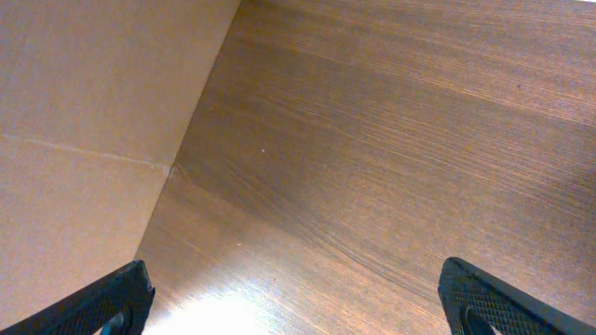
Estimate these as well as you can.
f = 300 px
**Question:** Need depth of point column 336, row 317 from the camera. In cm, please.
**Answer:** 42

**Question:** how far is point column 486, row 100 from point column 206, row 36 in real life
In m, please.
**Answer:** 0.45

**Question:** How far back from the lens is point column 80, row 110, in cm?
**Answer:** 39

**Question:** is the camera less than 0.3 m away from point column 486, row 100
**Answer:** no

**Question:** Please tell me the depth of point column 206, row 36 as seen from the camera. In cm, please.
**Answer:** 53

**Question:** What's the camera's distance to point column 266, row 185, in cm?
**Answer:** 49

